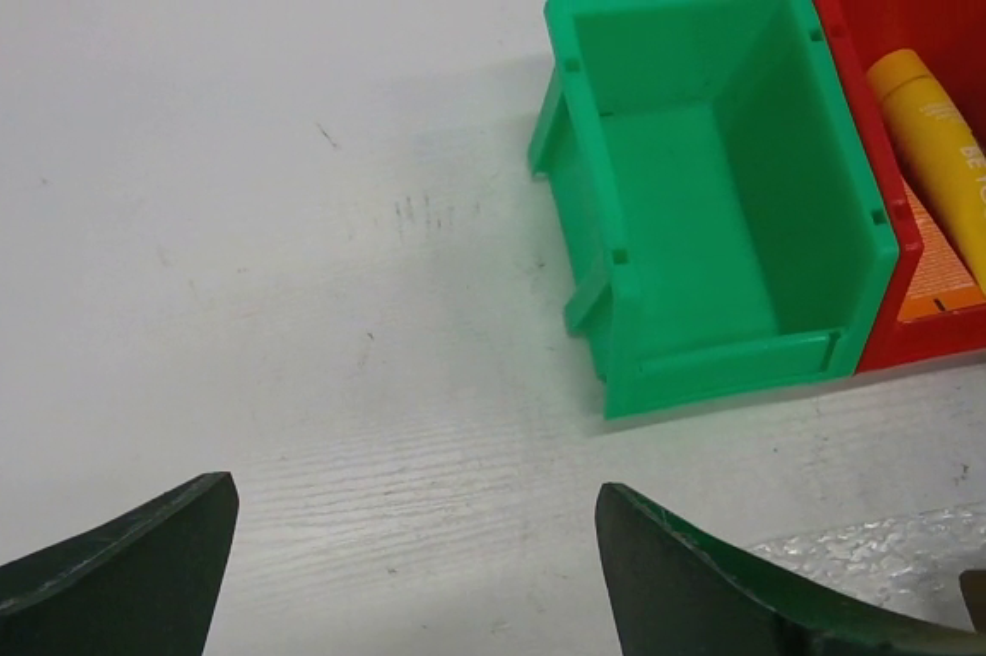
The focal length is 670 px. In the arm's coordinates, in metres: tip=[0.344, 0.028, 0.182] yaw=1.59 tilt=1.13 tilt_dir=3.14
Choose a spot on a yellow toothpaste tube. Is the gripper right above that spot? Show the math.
Yellow toothpaste tube: pixel (939, 149)
Where the gripper would land: (413, 543)
Gap right in the image ≈ 0.257 m
Gap up in the image ≈ 0.192 m
Image right, in the arm's axes = (cos(yaw), sin(yaw)) = (cos(1.59), sin(1.59)) = (-0.019, 1.000)
Image up, in the arm's axes = (-sin(yaw), cos(yaw)) = (-1.000, -0.019)
Move = gap right × image right + gap up × image up = 0.257 × (-0.019, 1.000) + 0.192 × (-1.000, -0.019) = (-0.197, 0.253) m
Target = tip + move = (0.344, 0.028) + (-0.197, 0.253) = (0.147, 0.281) m
Distance to move = √((-0.197)² + 0.253²) = 0.321 m
Lined up (within 0.02 m)? 0.321 ≥ 0.02, so no
